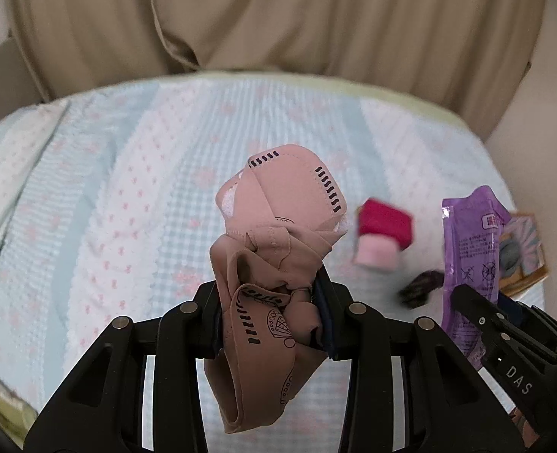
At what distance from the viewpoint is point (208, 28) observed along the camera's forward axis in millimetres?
425

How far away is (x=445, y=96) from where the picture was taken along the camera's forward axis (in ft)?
2.125

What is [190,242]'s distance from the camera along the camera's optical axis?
13.24 inches

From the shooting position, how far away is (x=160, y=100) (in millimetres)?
494

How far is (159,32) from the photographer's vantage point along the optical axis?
0.408 metres

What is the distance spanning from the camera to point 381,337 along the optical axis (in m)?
0.068

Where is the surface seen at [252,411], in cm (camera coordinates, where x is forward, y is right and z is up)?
(7.5, -1.0, -7.7)

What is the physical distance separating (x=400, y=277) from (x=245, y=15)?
2.264ft

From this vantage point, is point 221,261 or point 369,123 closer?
point 221,261

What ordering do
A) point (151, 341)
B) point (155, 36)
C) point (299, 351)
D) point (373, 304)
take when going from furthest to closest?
point (155, 36), point (373, 304), point (299, 351), point (151, 341)

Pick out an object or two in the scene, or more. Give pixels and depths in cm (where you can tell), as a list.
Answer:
- printed cardboard box (524, 254)
- bunched pinkish-tan garment (274, 246): 10.5 cm
- bedspread (103, 186): 36.6 cm
- purple packet (471, 254)

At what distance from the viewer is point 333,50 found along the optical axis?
1.838 feet

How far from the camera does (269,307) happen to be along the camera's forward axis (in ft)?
0.317

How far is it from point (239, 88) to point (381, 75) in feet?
1.614

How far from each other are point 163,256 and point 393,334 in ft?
1.077

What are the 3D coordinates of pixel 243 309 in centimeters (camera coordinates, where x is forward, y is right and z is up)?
(8.9, -1.4, -3.3)

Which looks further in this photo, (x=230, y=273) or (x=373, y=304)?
(x=373, y=304)

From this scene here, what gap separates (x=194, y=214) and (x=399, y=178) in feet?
1.293
